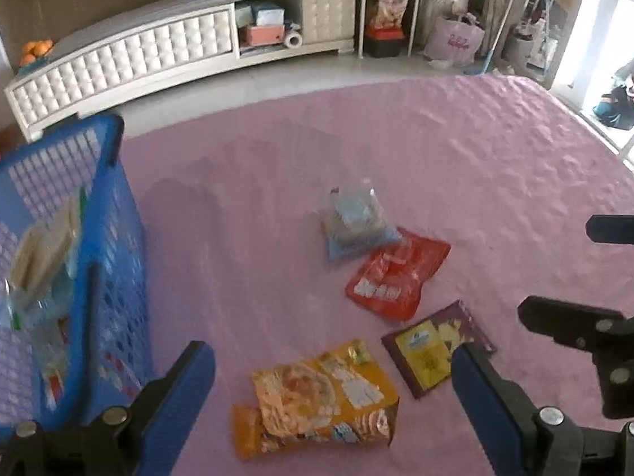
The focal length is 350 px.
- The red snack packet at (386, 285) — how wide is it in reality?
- Roughly 5.2 cm.
